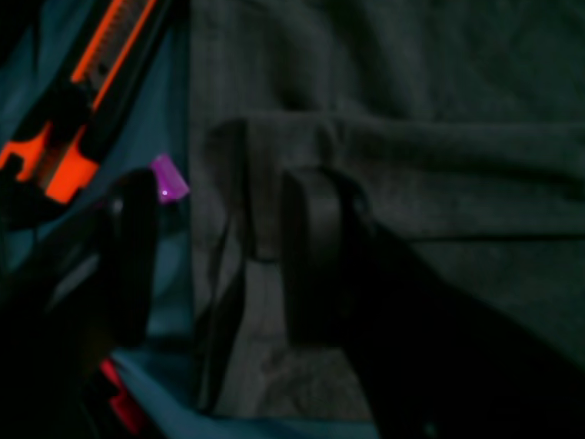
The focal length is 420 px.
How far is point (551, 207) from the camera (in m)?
0.19
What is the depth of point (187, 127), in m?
0.20
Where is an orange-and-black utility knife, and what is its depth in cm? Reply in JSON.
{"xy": [56, 150], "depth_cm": 19.3}
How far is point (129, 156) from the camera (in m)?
0.21
